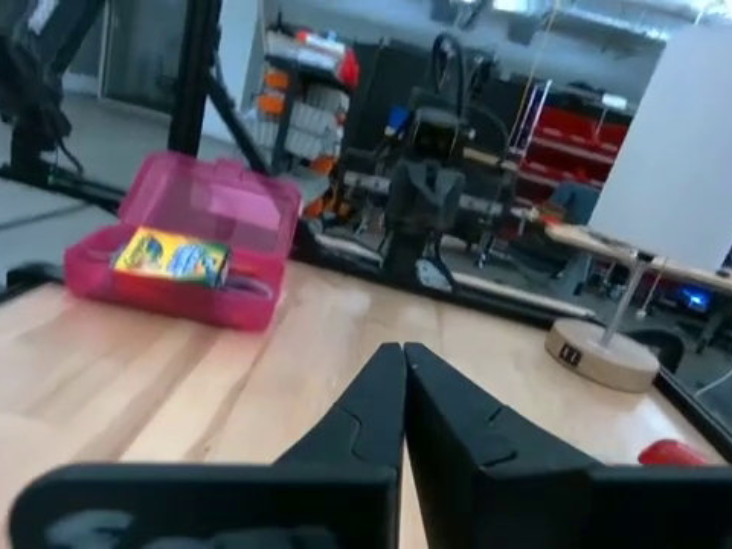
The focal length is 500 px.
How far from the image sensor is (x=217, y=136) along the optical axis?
2.433 ft

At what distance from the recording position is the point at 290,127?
2.671 metres

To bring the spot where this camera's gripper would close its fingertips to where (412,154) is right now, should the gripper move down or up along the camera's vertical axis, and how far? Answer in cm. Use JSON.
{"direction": "up", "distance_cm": 14.7}

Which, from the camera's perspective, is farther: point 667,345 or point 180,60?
point 667,345

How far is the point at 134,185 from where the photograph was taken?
25.01 inches

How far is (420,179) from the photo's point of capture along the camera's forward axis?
49.7cm

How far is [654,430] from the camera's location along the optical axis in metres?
0.542

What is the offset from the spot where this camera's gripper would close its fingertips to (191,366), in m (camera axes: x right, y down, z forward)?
(-0.158, 0.061, 0.311)

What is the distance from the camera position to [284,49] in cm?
253.8

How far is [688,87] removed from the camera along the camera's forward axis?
55.6cm

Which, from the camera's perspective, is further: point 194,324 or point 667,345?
point 667,345

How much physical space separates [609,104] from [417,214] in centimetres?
411.4

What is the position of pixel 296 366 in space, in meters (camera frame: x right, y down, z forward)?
(-0.066, 0.088, 0.467)

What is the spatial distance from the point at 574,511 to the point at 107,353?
0.437 metres

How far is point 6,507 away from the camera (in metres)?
0.253

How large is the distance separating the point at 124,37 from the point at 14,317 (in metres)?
5.815

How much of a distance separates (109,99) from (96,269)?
19.041ft

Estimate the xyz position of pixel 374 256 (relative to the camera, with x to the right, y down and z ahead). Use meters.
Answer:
(0.013, -0.029, 0.816)

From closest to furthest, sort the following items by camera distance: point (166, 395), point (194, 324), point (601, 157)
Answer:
point (166, 395) < point (194, 324) < point (601, 157)

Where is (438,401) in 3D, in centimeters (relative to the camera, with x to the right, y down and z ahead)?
(1.1, 2.0, 7.6)

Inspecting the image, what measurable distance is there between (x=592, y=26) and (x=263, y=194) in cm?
454.9

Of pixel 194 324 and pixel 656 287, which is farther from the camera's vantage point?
pixel 656 287

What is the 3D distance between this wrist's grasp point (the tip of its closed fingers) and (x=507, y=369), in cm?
51.7

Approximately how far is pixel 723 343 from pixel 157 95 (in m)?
5.629

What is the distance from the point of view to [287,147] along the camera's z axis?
273.2 cm

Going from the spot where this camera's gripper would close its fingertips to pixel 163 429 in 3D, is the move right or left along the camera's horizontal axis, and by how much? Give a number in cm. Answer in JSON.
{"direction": "left", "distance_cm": 14.9}

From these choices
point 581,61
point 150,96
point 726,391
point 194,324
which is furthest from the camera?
point 150,96
